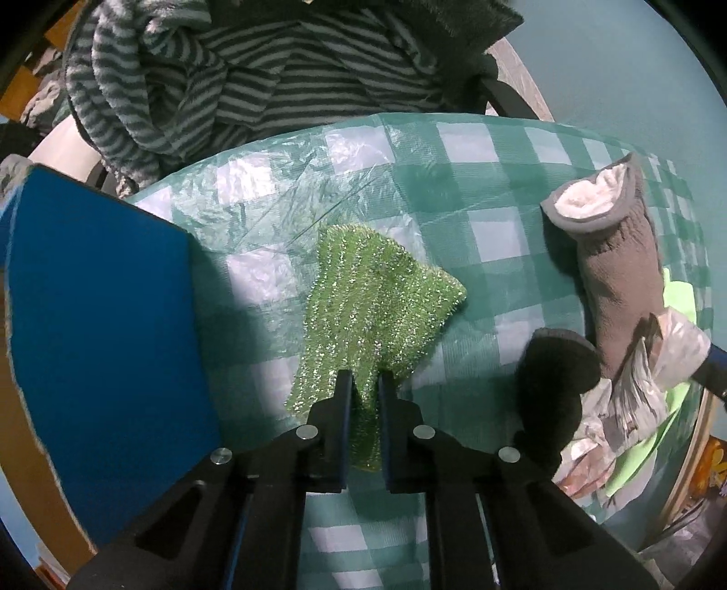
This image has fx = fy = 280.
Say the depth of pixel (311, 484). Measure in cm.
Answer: ~6.5cm
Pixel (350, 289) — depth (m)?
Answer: ~0.123m
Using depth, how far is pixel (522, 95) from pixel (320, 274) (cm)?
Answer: ~82.0cm
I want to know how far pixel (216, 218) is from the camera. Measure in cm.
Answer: ~14.0cm
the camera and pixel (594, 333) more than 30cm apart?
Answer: No
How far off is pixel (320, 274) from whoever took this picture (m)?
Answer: ~0.130m
